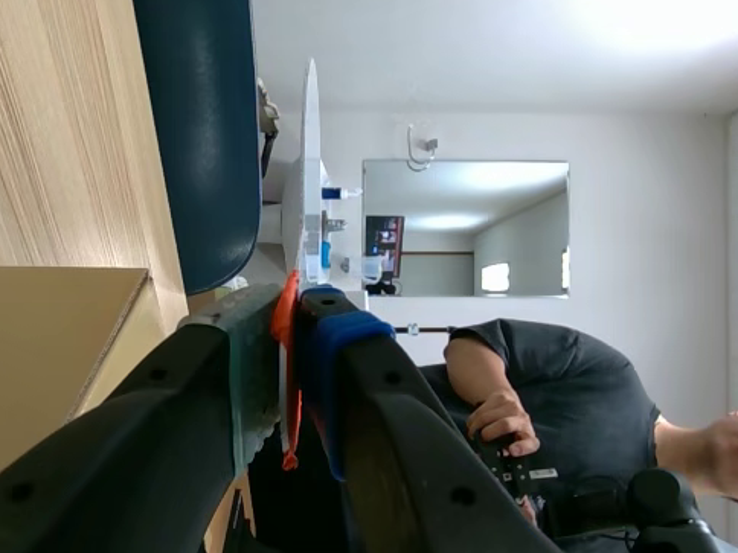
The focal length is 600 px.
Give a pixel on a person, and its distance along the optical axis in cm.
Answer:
[548,404], 105.4 cm

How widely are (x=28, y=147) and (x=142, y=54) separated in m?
0.220

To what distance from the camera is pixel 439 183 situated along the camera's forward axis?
2.782 meters

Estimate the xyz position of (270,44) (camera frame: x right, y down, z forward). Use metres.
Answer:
(-0.352, -0.827, 2.135)

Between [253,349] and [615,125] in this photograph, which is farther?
[615,125]

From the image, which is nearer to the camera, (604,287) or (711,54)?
(711,54)

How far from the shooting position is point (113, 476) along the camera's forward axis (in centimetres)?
6.6

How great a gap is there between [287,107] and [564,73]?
3.868ft

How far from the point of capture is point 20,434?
154mm

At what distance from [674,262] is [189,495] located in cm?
286.8

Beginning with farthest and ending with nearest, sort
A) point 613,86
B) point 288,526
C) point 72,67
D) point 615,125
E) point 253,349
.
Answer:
point 615,125 → point 613,86 → point 288,526 → point 72,67 → point 253,349

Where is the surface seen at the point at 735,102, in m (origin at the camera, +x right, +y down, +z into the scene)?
(1.509, -0.716, 2.494)

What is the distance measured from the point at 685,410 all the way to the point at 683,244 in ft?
2.359

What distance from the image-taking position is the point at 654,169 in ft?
8.662

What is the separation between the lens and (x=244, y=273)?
2.575m

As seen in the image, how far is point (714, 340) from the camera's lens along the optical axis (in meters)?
2.587

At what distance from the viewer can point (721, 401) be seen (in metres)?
2.574

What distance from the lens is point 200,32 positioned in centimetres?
52.5
